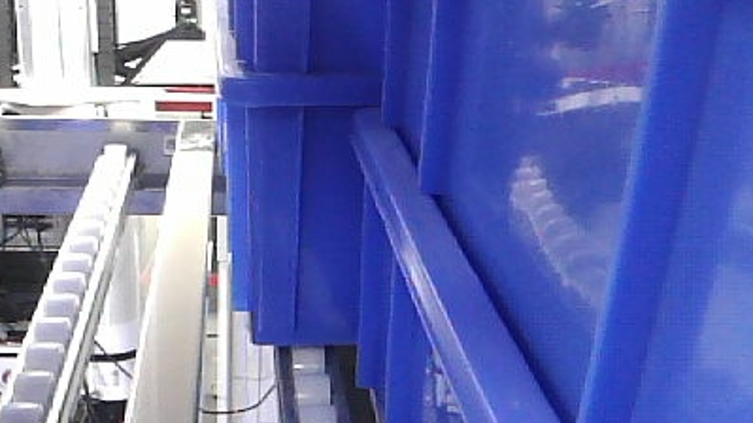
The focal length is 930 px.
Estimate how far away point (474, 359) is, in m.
0.28
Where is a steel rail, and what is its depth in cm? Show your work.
Pixel: (167, 393)
Endpoints: (126, 410), (197, 422)
Size in the image = √((197 − 126)² + (422 − 410)²) = 72 px
True size ≈ 4.1 cm
Distance = focal length × true size ÷ size in the image = 930 × 4.1 ÷ 72 = 53.0 cm
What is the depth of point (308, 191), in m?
0.55
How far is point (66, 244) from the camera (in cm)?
79.3
